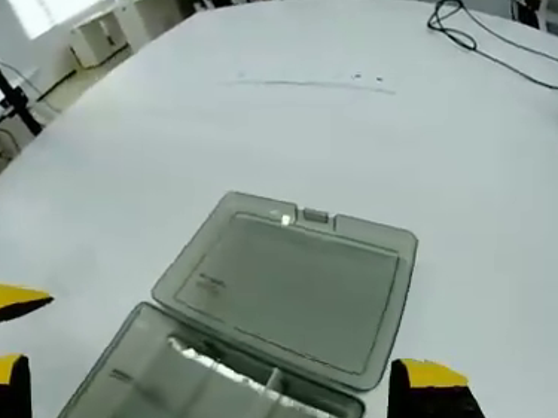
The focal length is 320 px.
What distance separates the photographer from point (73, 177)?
407 millimetres

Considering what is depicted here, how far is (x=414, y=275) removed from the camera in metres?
0.227

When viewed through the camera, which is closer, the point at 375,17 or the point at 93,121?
the point at 93,121

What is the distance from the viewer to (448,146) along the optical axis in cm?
31.3

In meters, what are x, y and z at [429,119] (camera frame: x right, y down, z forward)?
(0.190, -0.108, 0.348)

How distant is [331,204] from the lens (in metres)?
0.288

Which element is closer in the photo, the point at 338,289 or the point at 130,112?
the point at 338,289

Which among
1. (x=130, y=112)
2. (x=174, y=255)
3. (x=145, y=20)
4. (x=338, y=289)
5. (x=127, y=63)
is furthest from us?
(x=145, y=20)

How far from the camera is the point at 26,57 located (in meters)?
2.978

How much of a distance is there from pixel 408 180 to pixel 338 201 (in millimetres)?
76

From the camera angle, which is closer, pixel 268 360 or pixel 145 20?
pixel 268 360

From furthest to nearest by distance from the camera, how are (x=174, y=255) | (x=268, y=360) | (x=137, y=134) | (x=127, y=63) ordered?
(x=127, y=63) > (x=137, y=134) > (x=174, y=255) > (x=268, y=360)

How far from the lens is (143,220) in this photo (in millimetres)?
316

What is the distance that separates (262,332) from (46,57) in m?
5.042

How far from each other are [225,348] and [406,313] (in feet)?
0.432

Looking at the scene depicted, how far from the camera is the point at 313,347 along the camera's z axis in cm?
17.7

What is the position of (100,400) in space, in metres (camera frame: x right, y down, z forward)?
(-0.119, 0.137, 0.165)

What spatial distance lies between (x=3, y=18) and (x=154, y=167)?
485.2 centimetres

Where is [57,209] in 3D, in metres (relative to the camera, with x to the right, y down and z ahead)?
(-0.309, -0.003, 0.364)

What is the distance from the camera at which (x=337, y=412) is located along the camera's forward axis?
17.0cm

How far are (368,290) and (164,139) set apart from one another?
0.347m

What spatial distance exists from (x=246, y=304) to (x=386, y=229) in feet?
0.372

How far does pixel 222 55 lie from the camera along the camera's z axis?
0.600m
